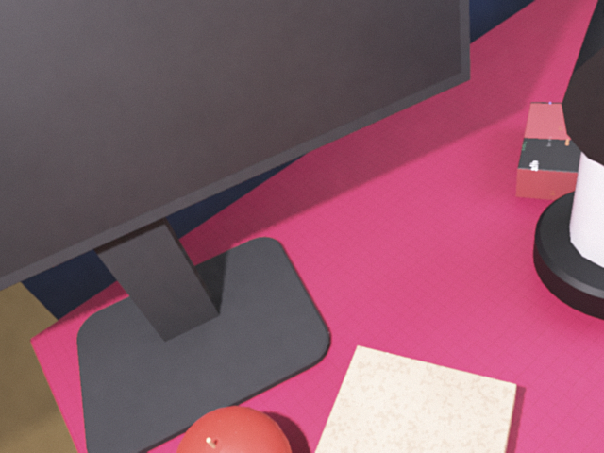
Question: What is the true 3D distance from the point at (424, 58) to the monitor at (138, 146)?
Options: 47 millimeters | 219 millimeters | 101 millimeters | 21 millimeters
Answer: 219 millimeters

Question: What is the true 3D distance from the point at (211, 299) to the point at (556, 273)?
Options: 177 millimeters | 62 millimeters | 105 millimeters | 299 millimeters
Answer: 299 millimeters

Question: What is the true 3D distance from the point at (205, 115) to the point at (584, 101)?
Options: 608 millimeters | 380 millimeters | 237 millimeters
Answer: 237 millimeters

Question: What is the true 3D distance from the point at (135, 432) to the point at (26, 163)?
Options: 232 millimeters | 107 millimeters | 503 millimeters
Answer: 232 millimeters

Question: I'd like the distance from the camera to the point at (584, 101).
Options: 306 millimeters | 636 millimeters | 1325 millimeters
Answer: 306 millimeters

